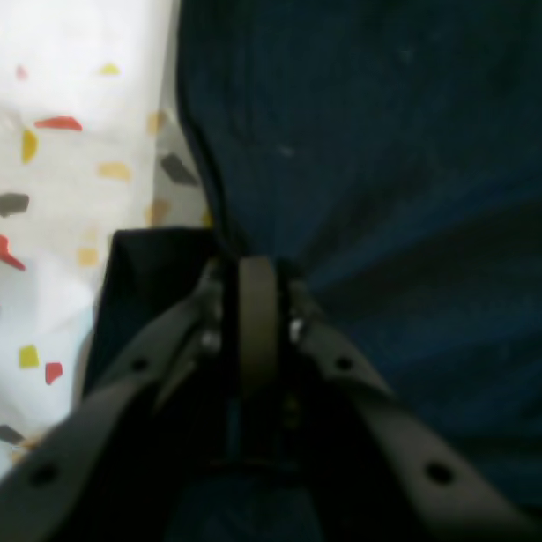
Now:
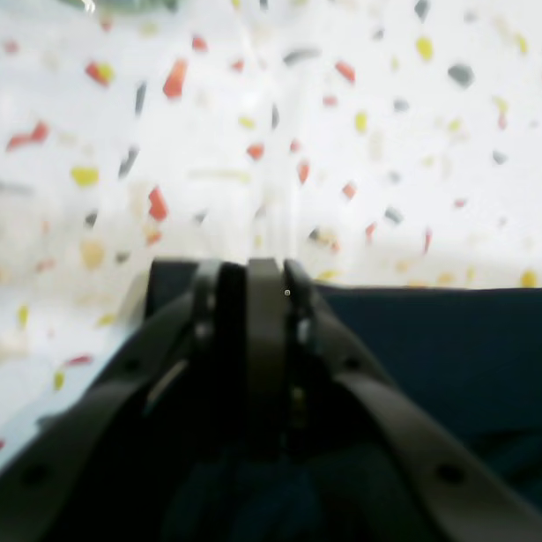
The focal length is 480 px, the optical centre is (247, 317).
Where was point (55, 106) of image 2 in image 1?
out of view
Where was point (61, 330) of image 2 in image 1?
[35, 68]
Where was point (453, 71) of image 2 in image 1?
out of view
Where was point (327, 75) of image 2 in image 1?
out of view
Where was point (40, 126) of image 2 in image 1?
out of view
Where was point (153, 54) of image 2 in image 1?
out of view
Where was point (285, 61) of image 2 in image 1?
out of view
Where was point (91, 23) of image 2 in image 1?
out of view
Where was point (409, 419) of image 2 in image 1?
on the gripper
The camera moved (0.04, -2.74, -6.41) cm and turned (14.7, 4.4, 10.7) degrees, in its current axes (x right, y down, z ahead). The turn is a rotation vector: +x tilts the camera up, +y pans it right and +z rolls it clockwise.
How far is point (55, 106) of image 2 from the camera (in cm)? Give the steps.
In image 1: out of view, so can't triangulate
Depth by eye ≈ 21.1 cm
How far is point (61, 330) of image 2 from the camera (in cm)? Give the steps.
In image 1: (35, 68)
Lens distortion: small
Corrected for the turn = (35, 68) rotated by (-14.7, -4.4, -10.7) degrees = (-21, 245)
Disparity in y = 245 − 330 = -85 px
Pixels from centre = 245 − 317 = -72 px
Depth = (focal length × move down − pixels from centre × move ahead) ÷ disparity = (480 × (-2.74) − (-72) × (-6.41)) ÷ (-85) = (-1315.2 − 461.52) ÷ (-85) = -1776.72 ÷ (-85) = 20.9 cm
